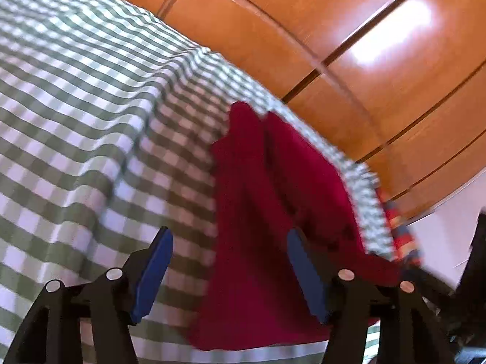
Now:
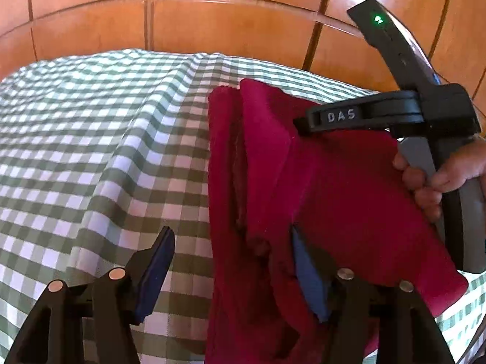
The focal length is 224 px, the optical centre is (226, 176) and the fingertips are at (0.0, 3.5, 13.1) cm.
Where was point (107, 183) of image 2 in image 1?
[109, 160]
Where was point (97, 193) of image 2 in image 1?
[97, 168]
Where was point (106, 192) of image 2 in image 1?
[107, 170]
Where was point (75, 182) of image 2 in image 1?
[63, 139]
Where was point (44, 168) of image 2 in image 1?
[28, 106]
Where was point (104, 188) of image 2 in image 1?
[106, 166]
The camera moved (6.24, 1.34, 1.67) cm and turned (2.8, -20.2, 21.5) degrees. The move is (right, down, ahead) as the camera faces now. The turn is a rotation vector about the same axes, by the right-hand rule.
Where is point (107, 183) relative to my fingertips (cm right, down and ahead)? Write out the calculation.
Same point in image 1: (109, 160)
Lens distortion: large, but it has little effect on this depth
Without the rotation = (109, 160) rotated by (-2.8, 20.2, -21.5) degrees = (199, 198)
Parallax in x = 199 − 107 = 92 px
Pixels from centre = 199 − 226 = -27 px
Depth = (focal length × move right − pixels from centre × move ahead) ÷ parallax = (224 × 6.24 − (-27) × 1.67) ÷ 92 = (1397.76 − (-45.09)) ÷ 92 = 1442.85 ÷ 92 = 15.7 cm
Right of the camera ≈ -9.3 cm
Down from the camera ≈ 0.5 cm
From the fingertips = (right, down, depth) − fingertips = (-9.3, 0.5, 15.7) − (0.0, 3.5, 13.1) = (-9.3, -3.0, 2.6) cm
Between the fingers? no
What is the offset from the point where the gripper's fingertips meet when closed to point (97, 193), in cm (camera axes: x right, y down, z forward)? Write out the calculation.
Same point in image 1: (97, 168)
Lens distortion: large, but it has little effect on this depth
Without the rotation = (97, 168) rotated by (-2.8, 20.2, -21.5) degrees = (193, 208)
Parallax in x = 193 − 97 = 96 px
Pixels from centre = 193 − 226 = -33 px
Depth = (focal length × move right − pixels from centre × move ahead) ÷ parallax = (224 × 6.24 − (-33) × 1.67) ÷ 96 = (1397.76 − (-55.11)) ÷ 96 = 1452.87 ÷ 96 = 15.1 cm
Right of the camera ≈ -9.9 cm
Down from the camera ≈ 1.3 cm
From the fingertips = (right, down, depth) − fingertips = (-9.9, 1.3, 15.1) − (0.0, 3.5, 13.1) = (-9.9, -2.2, 2.0) cm
Between the fingers? no
